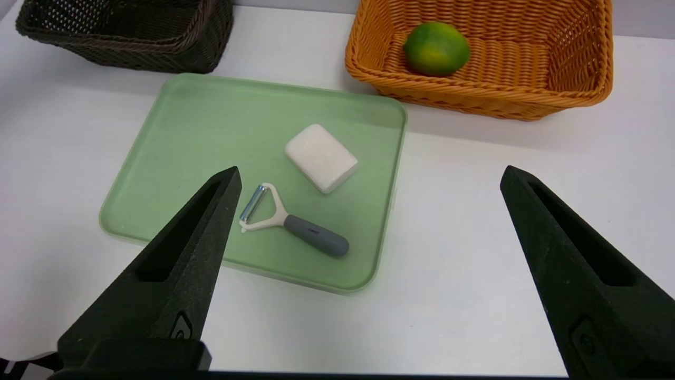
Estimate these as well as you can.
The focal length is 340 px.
If columns are counted from the image's left edge, is the green fruit at (436, 49)'s column number minus the peeler's negative or positive? positive
A point further along the ray from the peeler past the green fruit at (436, 49) lies on which side of the green fruit at (436, 49), left or right? right
